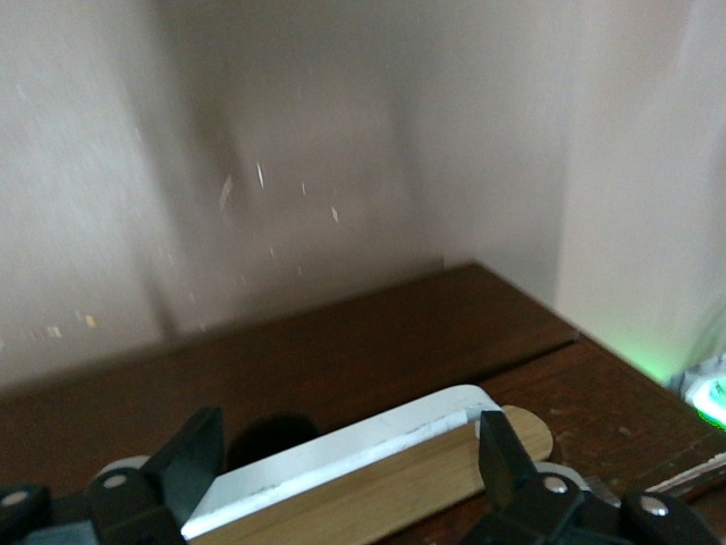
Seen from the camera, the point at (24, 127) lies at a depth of 0.205 metres.
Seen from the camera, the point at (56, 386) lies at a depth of 0.254 metres.
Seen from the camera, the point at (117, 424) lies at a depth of 0.225 metres.
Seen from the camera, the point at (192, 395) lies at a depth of 0.238 metres.
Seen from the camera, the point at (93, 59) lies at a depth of 0.205 metres.
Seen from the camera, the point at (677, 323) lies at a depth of 0.450 metres.
